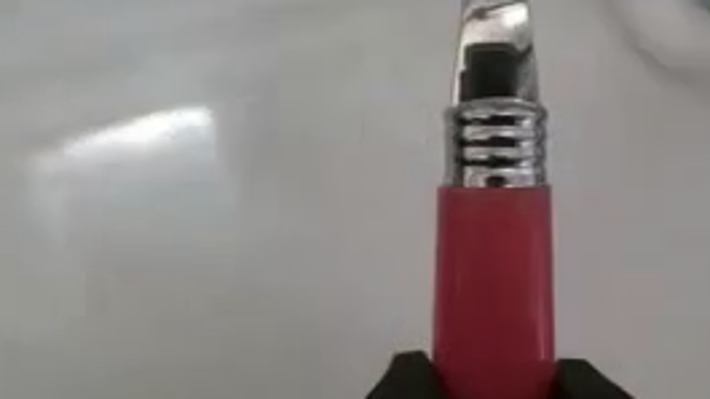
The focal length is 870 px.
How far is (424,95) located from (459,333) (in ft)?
0.529

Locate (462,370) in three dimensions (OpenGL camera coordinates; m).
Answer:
(0.012, -0.019, -0.095)

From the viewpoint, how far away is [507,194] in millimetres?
100

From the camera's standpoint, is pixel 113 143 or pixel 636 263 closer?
pixel 113 143

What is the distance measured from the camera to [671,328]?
0.859 ft

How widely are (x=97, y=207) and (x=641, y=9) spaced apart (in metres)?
0.173

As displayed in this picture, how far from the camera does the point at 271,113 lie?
0.240 meters

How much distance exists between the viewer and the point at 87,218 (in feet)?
0.738

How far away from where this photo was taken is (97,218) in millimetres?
226

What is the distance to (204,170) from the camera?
0.234m

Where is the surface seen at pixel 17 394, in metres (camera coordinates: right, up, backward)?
(-0.082, -0.048, -0.216)

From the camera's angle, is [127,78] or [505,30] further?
[127,78]

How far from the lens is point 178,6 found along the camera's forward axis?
0.237m

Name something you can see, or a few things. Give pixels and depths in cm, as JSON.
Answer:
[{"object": "red-handled fork", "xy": [494, 242], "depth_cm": 9.8}]

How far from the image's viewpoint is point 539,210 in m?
0.101

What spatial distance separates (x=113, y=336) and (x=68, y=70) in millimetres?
69

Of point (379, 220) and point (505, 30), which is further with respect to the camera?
point (379, 220)
